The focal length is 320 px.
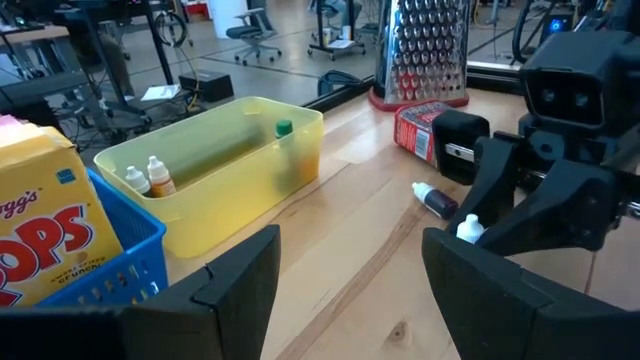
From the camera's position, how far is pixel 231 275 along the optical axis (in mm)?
71

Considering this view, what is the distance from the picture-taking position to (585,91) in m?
0.180

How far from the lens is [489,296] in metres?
0.071

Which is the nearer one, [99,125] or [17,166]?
[17,166]

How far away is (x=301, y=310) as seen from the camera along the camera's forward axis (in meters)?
0.216

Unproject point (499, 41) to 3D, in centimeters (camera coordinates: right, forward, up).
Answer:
(214.4, 389.8, 171.9)

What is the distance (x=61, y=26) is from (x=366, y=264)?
3.139 meters

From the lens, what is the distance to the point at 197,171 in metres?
0.364

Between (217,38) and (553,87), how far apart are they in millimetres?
5651

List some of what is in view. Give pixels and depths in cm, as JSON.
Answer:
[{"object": "red box", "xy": [423, 126], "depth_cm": 34.5}]

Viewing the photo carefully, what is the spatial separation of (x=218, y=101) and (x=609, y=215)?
332.7 cm

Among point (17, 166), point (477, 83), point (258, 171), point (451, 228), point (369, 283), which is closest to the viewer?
point (17, 166)

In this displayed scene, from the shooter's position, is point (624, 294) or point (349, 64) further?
point (349, 64)

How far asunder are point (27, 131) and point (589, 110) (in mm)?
308

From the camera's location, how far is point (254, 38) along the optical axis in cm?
417.2

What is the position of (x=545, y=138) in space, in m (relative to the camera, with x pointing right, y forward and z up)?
(0.149, 0.215, 0.030)

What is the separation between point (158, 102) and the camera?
2.917 metres

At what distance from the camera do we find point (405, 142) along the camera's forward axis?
14.77 inches
